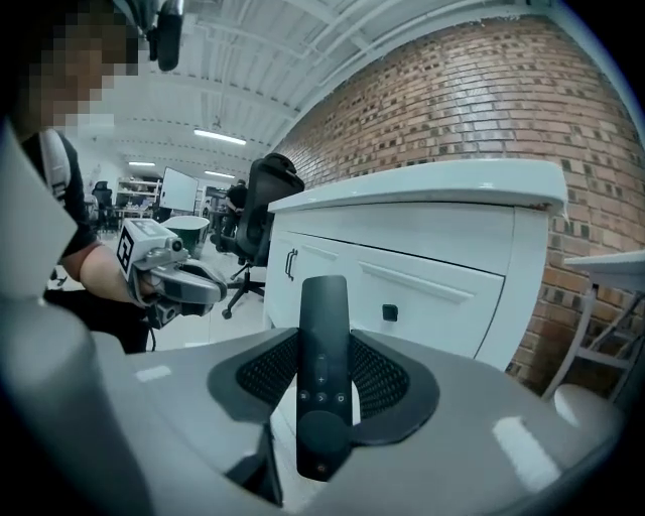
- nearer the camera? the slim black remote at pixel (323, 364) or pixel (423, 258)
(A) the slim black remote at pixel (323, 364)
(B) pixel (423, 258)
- A
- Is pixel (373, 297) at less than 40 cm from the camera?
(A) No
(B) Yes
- B
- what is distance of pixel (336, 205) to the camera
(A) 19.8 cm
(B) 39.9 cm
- B
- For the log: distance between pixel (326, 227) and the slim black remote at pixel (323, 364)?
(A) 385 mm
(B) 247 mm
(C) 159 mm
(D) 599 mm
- A
